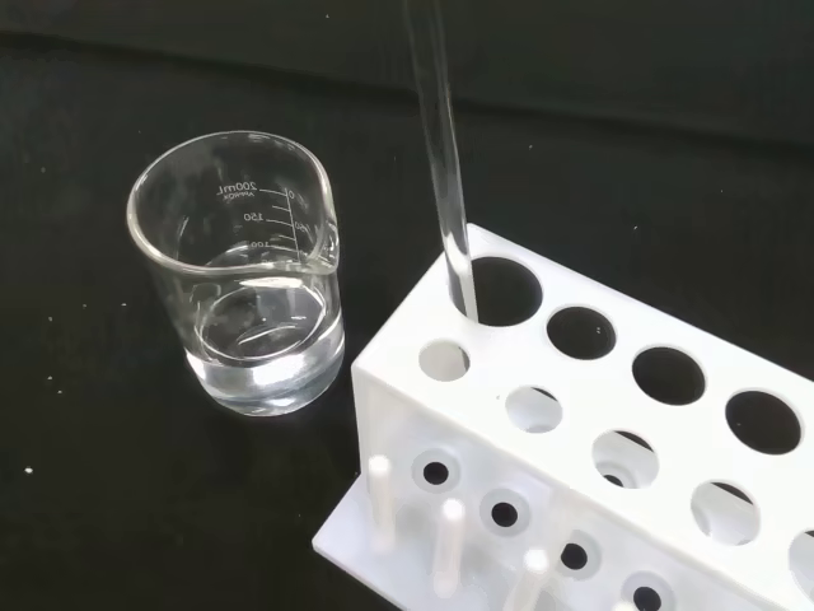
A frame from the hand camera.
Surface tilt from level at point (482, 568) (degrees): 2 deg
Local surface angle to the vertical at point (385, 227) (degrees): 90 deg
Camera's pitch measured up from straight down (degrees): 36 deg
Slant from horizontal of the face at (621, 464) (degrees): 27 deg
